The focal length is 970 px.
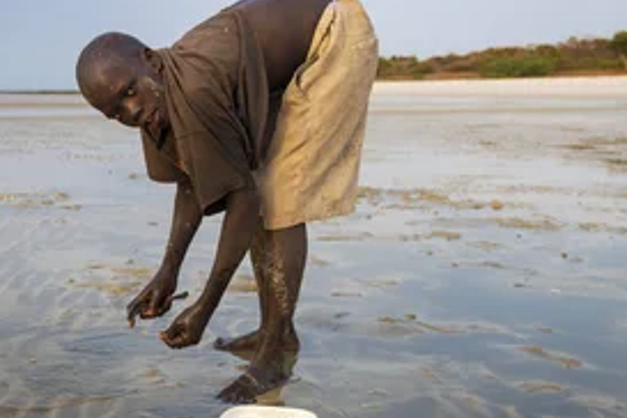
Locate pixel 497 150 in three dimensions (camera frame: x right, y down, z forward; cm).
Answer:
(286, -94, 1569)

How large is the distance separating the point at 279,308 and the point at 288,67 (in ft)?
3.25

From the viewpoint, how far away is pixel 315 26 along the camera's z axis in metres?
3.98

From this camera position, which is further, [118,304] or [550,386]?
[118,304]

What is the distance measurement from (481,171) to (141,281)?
7.37m

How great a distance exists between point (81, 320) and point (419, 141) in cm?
1336

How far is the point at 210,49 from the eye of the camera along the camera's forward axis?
349cm

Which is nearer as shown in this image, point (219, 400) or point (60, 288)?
point (219, 400)

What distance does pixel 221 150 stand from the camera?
339 centimetres

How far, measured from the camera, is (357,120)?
4.15m

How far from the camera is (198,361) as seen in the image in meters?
4.34

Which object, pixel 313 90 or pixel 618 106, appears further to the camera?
pixel 618 106

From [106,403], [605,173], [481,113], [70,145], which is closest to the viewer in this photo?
[106,403]

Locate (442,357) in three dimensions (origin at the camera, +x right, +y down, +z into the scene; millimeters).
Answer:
(563, 656, 4454)

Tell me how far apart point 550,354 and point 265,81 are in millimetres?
1886

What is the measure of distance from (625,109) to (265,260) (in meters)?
28.1

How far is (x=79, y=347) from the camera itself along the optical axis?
444 cm

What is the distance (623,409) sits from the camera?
387 centimetres

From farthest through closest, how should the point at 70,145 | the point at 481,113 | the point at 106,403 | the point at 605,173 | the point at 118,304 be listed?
the point at 481,113
the point at 70,145
the point at 605,173
the point at 118,304
the point at 106,403

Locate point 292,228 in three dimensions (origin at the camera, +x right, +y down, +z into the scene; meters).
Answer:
(-0.09, 0.08, 4.04)

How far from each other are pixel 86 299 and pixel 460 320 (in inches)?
79.6

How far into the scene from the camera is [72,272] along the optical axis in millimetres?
5996

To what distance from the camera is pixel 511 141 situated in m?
17.7
